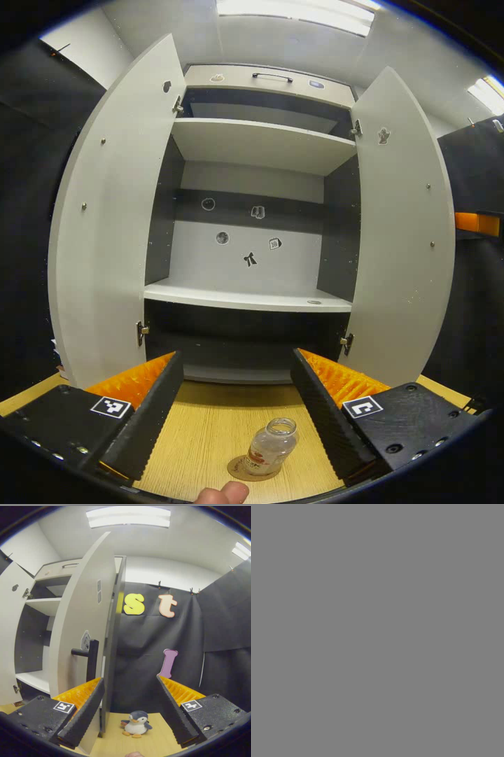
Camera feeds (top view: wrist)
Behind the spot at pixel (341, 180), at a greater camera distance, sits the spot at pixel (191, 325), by 9.6 centimeters.
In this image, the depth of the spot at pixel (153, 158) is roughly 35.4 centimeters.
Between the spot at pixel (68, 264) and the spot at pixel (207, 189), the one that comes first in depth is the spot at pixel (68, 264).
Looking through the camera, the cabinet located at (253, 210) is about 68.0 centimeters away.
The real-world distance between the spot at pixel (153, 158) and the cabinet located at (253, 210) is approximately 37.9 centimeters.
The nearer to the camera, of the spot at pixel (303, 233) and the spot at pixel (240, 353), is the spot at pixel (240, 353).
